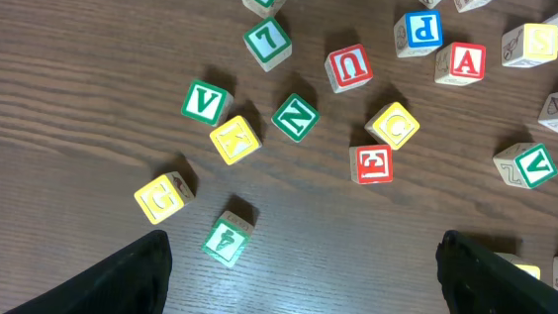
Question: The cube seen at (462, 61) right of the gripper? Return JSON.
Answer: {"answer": true}

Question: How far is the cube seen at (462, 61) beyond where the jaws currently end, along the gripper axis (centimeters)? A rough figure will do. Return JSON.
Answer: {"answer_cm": 20}

